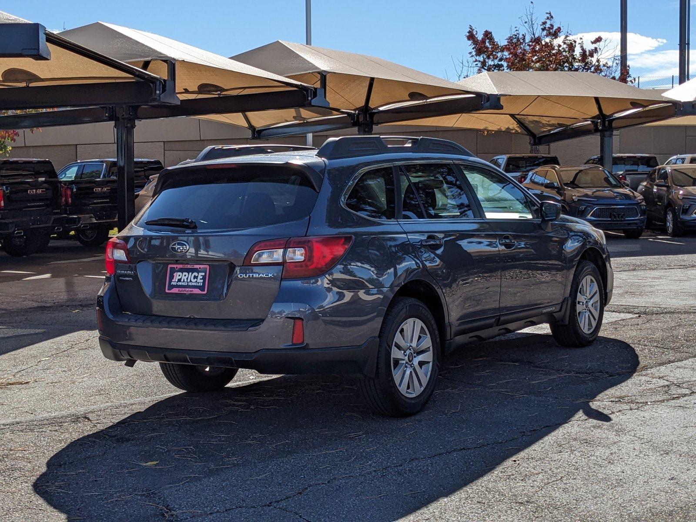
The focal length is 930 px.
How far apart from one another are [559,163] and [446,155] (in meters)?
21.9

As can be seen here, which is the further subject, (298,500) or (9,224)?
(9,224)

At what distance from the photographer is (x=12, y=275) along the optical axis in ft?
50.8

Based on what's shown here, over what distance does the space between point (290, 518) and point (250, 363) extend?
4.30 ft

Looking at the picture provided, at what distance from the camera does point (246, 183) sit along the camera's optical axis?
570 centimetres

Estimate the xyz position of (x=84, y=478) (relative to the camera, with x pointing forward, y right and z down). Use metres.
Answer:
(4.80, -1.37, 1.13)

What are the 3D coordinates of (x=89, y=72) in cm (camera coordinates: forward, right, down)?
(1675, -467, -340)

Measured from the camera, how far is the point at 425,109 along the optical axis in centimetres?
2448

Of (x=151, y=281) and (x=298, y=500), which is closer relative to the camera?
(x=298, y=500)

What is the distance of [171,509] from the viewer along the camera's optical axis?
14.2ft

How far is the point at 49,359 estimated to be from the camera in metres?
8.16

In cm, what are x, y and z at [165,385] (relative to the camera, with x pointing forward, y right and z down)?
(696, -137, 94)

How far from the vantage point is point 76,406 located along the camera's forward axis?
638cm

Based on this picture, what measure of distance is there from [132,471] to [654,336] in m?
5.31

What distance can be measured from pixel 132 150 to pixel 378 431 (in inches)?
576

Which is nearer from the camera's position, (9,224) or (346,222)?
(346,222)

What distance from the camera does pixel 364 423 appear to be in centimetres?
574

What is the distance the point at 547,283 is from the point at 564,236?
51 centimetres

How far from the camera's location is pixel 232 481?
4.69 m

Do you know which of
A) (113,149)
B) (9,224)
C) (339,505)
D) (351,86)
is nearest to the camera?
(339,505)

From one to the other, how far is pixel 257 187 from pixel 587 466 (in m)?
2.50

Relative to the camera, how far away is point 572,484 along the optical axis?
454cm

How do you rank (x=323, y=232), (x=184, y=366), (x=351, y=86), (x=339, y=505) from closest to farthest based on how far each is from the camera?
(x=339, y=505) < (x=323, y=232) < (x=184, y=366) < (x=351, y=86)
